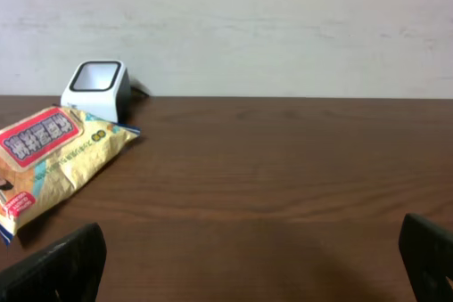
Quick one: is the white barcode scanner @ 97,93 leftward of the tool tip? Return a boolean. true
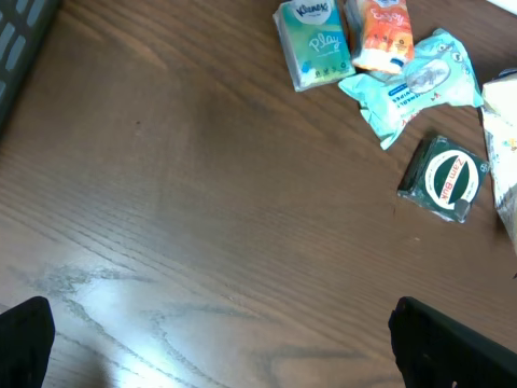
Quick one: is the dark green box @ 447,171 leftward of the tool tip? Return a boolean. false
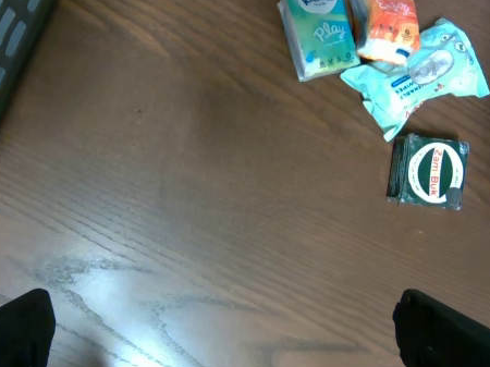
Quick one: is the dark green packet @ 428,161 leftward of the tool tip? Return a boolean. false
